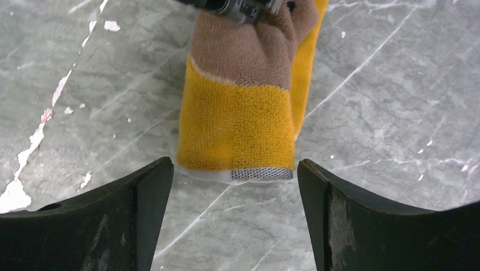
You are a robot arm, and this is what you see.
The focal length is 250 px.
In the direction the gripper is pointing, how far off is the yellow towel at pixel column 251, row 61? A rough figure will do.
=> In the gripper's forward direction, the gap from the tips to the yellow towel measures 4cm.
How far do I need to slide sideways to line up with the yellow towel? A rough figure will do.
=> To line the gripper up with the yellow towel, it needs to move 1cm to the right.
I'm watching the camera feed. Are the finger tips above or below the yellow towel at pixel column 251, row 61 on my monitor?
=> In the shot, the finger tips are below the yellow towel at pixel column 251, row 61.
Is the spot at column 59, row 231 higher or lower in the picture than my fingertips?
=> In the picture, the spot at column 59, row 231 appears lower than the fingertips.
